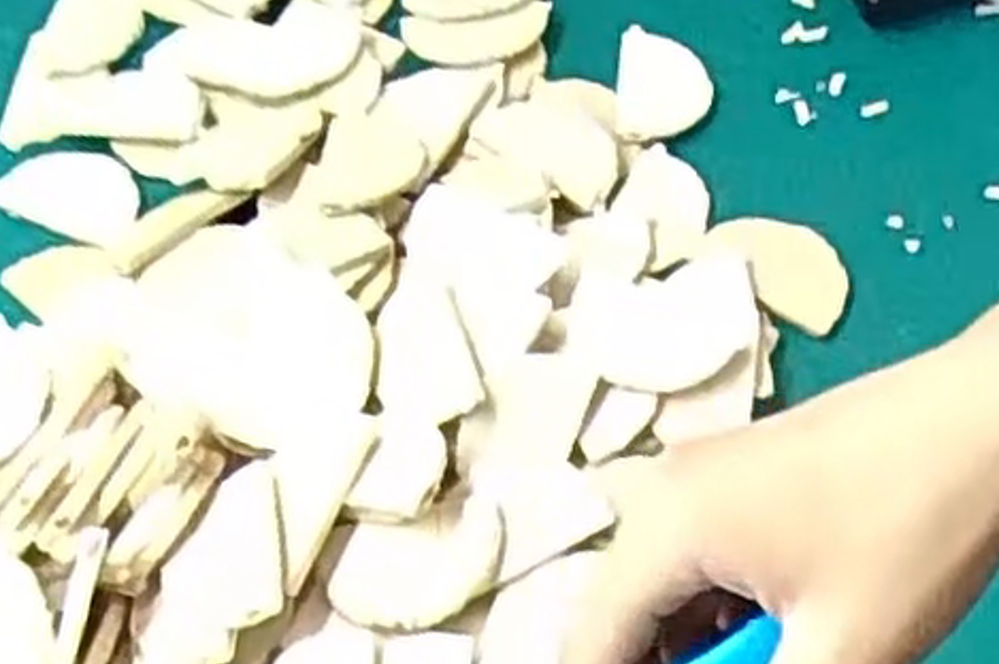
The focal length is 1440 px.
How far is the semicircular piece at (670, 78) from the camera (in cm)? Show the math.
Edge pixels: (641, 28), (642, 144)
Physical span ≈ 5.4 cm
Span in pixels = √((642 − 641)² + (144 − 28)²) = 116 px
Distance = focal length × physical span ÷ span in pixels = 1440 × 5.4 ÷ 116 = 67.0 cm
